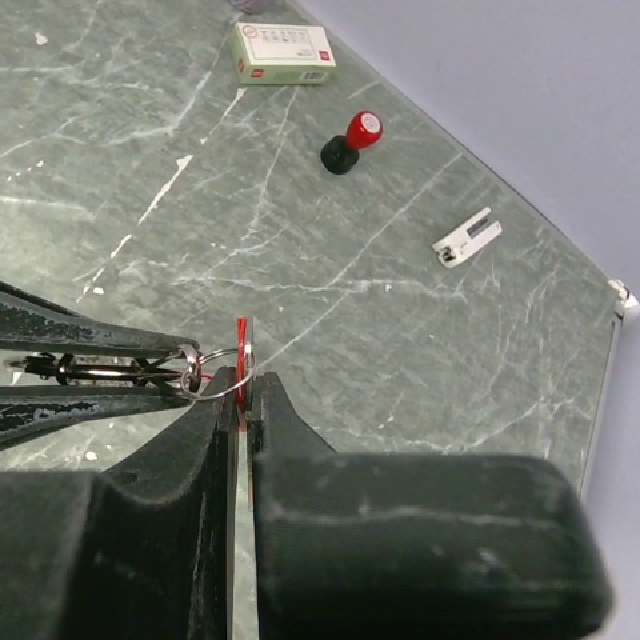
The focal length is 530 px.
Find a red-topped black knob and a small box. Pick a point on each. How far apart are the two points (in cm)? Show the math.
Red-topped black knob: pixel (339, 154), depth: about 58.9 cm
Small box: pixel (275, 54), depth: about 57.4 cm
Gap in the image plane: about 12.8 cm
Depth gap = 58.9 - 57.4 = 1.5 cm
Straight-line distance = sqrt(gap in the image plane^2 + depth gap^2) = sqrt(12.8^2 + 1.5^2) = 12.9 cm
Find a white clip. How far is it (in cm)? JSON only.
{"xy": [476, 232], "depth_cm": 64.5}
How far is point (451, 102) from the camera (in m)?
0.693
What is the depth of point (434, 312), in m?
0.617
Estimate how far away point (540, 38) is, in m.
0.578
